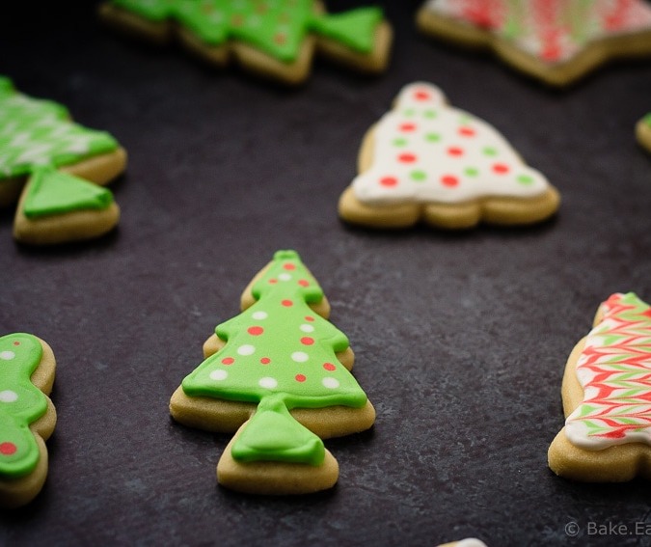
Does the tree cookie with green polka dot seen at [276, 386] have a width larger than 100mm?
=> no
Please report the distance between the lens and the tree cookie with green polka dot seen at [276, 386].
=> 484mm
